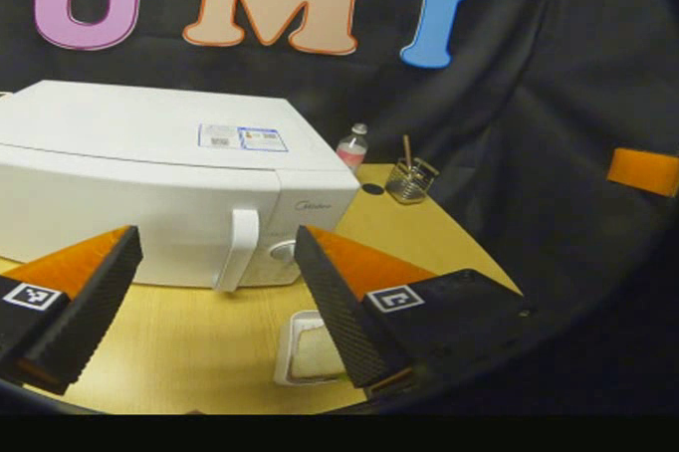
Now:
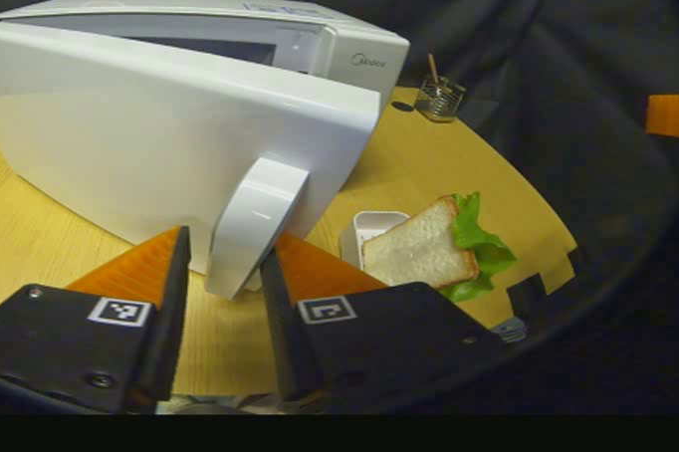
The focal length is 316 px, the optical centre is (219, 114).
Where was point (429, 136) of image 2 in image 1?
[395, 219]
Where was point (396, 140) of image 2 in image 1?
[359, 227]
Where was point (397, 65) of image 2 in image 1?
[350, 201]
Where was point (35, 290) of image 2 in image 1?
on the gripper
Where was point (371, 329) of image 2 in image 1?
on the gripper
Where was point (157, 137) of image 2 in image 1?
hidden
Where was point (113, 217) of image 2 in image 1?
hidden
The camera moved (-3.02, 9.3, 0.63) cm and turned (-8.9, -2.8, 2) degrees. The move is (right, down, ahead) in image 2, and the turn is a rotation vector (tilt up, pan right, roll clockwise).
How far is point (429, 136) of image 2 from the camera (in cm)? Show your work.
Match in image 1: (395, 219)
Lens distortion: too large to triangulate
Estimated depth ≈ 49.4 cm
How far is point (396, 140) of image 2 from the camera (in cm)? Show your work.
Match in image 1: (359, 227)
Lens distortion: too large to triangulate
Estimated depth ≈ 48.0 cm
